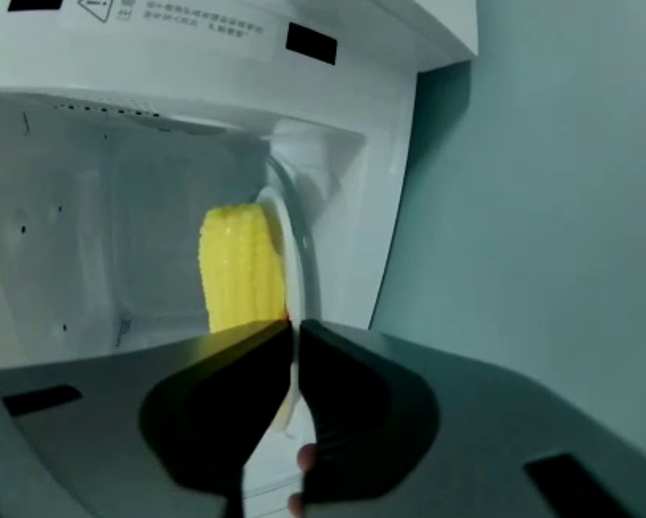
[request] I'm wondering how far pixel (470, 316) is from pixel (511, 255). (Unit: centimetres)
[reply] 3.4 centimetres.
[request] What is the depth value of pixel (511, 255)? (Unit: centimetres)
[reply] 8.8 centimetres.
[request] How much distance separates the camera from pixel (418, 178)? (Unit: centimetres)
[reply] 12.0 centimetres.
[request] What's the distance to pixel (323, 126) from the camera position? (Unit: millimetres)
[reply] 88 millimetres.
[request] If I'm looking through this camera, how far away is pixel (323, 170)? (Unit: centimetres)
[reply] 11.4 centimetres.
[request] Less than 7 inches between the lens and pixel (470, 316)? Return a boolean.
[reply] True
